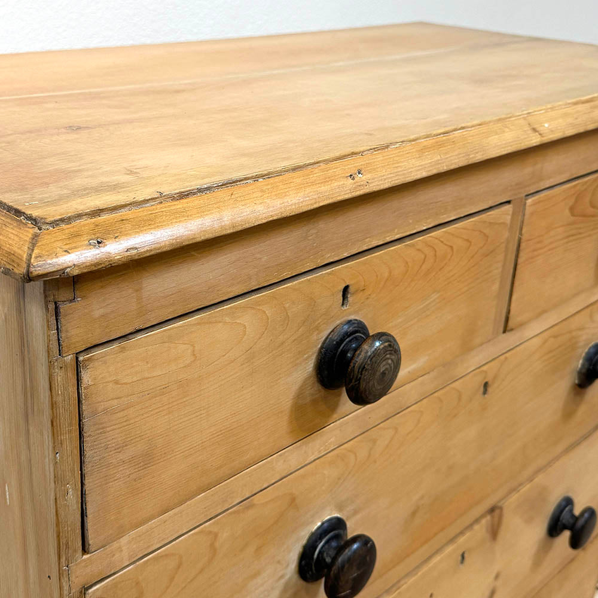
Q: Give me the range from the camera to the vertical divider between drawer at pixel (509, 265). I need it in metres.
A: 1.28
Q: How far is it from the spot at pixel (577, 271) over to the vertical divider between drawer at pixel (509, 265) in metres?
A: 0.17
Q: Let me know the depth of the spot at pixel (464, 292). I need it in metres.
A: 1.22
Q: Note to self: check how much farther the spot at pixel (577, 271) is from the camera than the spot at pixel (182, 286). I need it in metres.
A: 0.47
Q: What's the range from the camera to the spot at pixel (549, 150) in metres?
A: 1.26
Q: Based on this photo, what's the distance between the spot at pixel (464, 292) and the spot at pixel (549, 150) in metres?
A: 0.18
